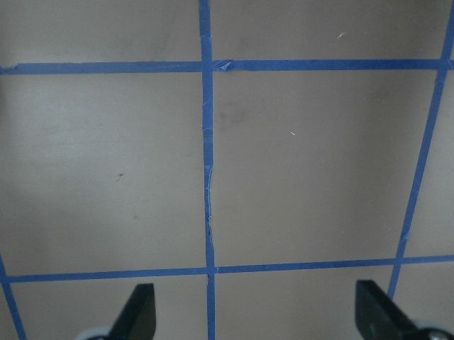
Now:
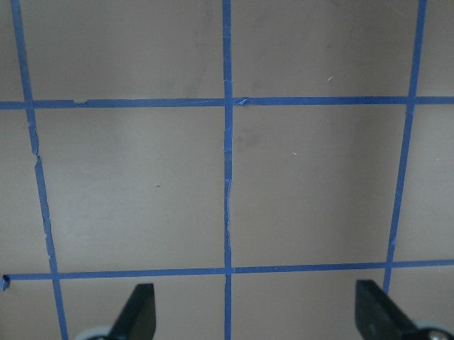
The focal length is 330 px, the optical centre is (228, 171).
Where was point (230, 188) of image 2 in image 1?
[212, 176]
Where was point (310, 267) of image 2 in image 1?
[307, 265]
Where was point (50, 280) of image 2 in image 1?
[0, 284]
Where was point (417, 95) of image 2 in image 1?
[451, 57]
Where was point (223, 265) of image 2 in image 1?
[204, 265]
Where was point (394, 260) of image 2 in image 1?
[404, 256]
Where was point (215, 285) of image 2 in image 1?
[196, 287]
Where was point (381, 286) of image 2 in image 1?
[387, 285]
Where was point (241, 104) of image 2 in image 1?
[224, 69]
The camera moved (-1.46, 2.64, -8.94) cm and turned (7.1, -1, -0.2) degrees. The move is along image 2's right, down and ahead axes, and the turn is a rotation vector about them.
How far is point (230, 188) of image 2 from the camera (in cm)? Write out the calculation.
Match in image 1: (212, 176)
Lens distortion: small
Corrected for the turn = (212, 176) rotated by (-7.1, 1, 0.2) degrees = (218, 217)
Shift in y = 217 - 188 = 29 px
Pixels from centre = 217 - 171 = 46 px
Depth = (focal length * move down - pixels from centre * move ahead) / shift = (330 * 2.64 - 46 * (-8.94)) / 29 = (871.2 - (-411.24)) / 29 = 1282.44 / 29 = 44.2 cm
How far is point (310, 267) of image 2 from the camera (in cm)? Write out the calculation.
Match in image 1: (307, 265)
Lens distortion: small
Corrected for the turn = (307, 265) rotated by (-7.1, 1, 0.2) degrees = (316, 312)
Shift in y = 312 - 267 = 45 px
Pixels from centre = 312 - 171 = 141 px
Depth = (focal length * move down - pixels from centre * move ahead) / shift = (330 * 2.64 - 141 * (-8.94)) / 45 = (871.2 - (-1260.54)) / 45 = 2131.74 / 45 = 47.4 cm
